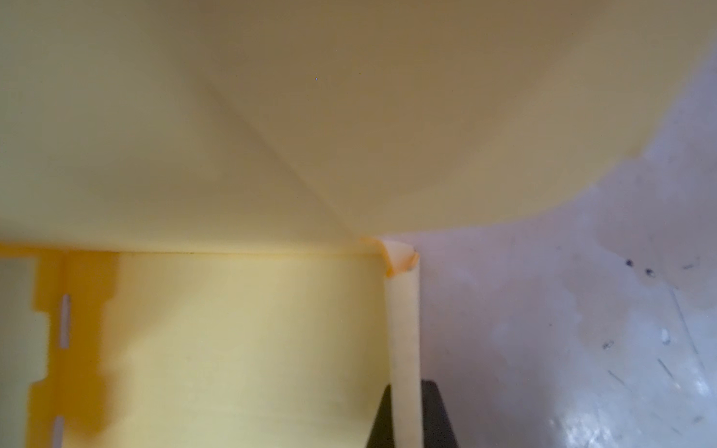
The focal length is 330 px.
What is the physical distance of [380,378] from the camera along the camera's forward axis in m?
0.105

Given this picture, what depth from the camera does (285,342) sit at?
115 mm

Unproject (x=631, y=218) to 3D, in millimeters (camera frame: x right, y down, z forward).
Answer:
(78, -1, 83)

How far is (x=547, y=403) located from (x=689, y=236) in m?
0.060

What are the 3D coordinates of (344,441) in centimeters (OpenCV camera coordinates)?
(-0.4, 6.6, 10.8)

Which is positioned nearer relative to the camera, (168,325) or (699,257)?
(699,257)

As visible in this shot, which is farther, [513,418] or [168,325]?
[168,325]

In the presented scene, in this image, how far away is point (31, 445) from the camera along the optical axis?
0.134m

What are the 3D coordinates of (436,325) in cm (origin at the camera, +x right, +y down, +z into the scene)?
(2.6, 3.0, 10.2)

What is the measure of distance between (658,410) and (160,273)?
0.535 feet

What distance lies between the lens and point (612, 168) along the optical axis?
85 mm

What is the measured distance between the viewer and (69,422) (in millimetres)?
138

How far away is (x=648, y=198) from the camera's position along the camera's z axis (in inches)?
3.21

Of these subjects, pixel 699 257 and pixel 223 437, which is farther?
pixel 223 437

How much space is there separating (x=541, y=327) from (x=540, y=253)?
0.068 feet

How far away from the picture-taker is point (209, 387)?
122 millimetres

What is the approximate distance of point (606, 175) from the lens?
0.280 feet

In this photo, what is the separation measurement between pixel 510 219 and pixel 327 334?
68mm

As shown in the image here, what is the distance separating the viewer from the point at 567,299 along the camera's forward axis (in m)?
0.089

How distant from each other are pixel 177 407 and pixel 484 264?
0.378 ft
